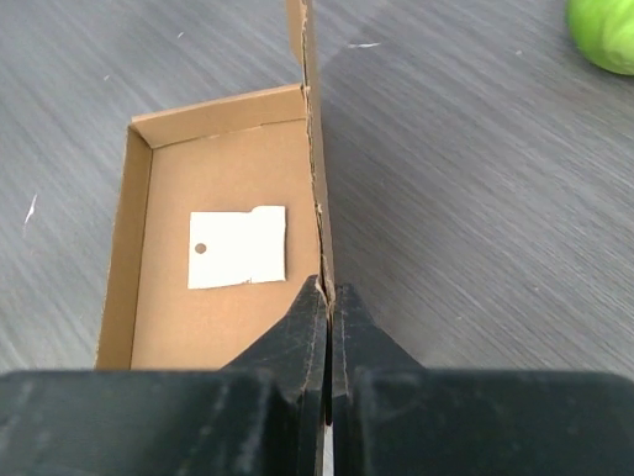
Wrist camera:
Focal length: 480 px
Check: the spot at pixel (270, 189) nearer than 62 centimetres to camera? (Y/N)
Y
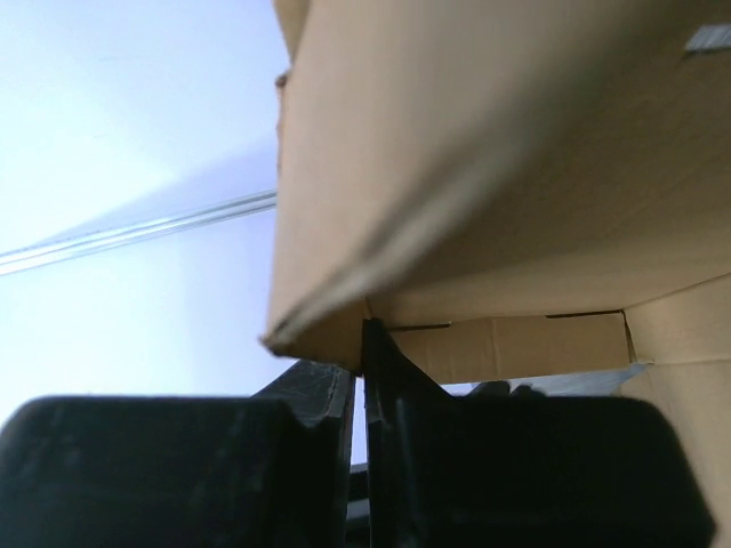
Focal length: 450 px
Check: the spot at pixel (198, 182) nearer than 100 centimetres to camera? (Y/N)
Y
